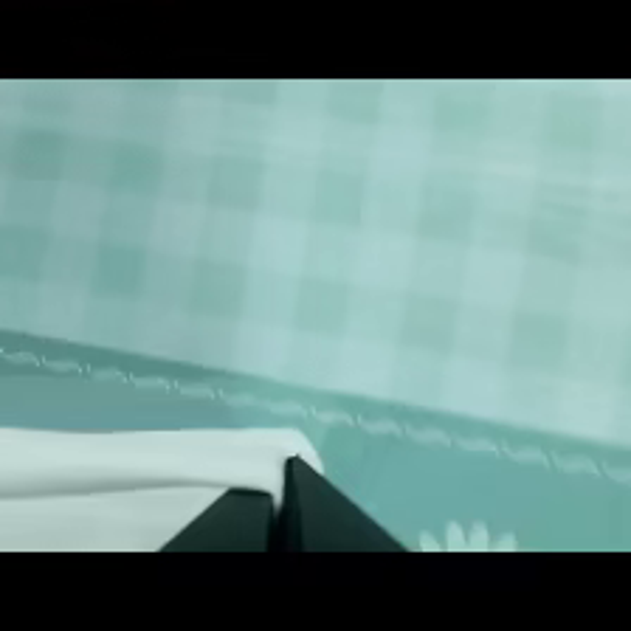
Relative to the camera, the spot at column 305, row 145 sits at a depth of 50.1 centimeters.
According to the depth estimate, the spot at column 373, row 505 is 47.5 centimeters from the camera.
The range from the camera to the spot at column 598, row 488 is 45.9 centimeters.
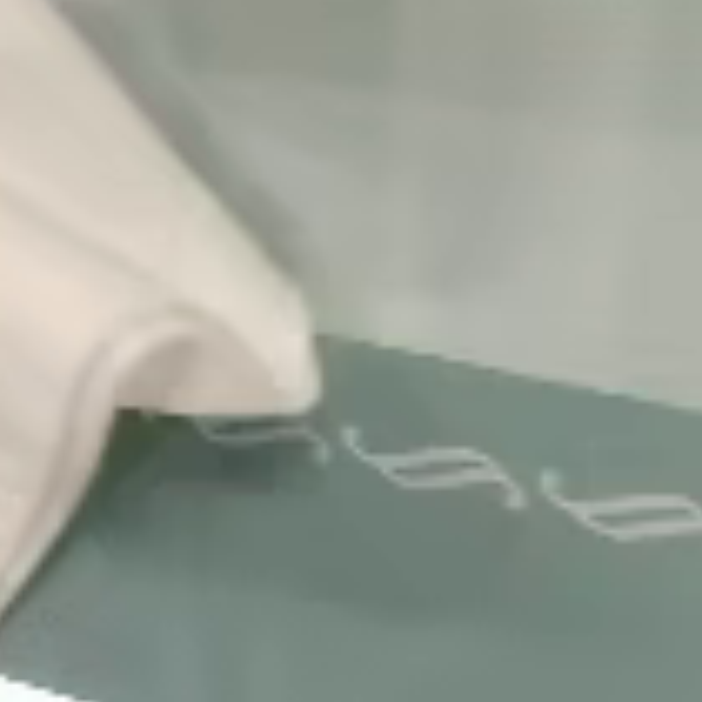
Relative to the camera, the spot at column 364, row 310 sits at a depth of 26.2 centimeters.
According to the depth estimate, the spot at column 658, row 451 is 24.6 centimeters from the camera.
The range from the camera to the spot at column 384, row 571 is 27.0 centimeters.
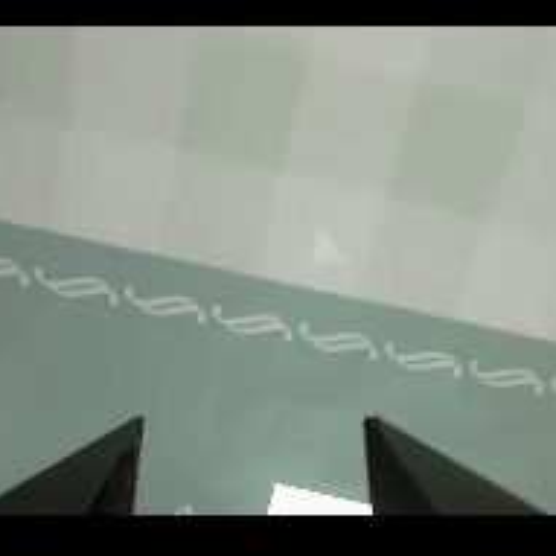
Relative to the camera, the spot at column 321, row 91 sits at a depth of 24.4 centimeters.
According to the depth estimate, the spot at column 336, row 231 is 26.0 centimeters from the camera.
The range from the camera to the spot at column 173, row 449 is 28.4 centimeters.
